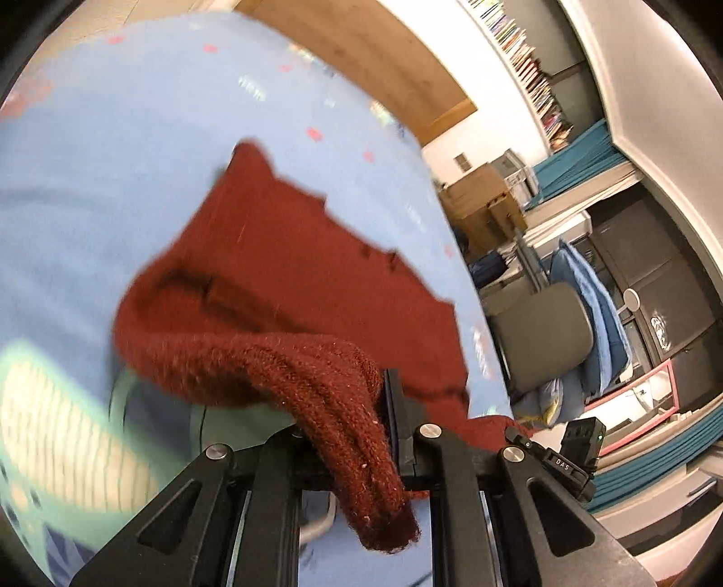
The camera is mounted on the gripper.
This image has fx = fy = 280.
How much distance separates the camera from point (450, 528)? 4.2 centimeters
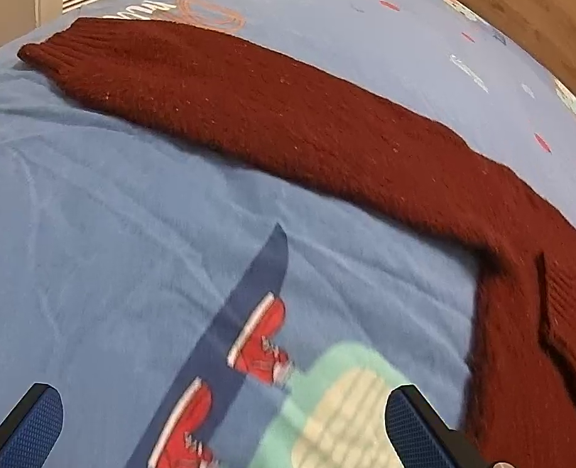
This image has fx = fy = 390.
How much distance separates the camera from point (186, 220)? 22.0 centimeters
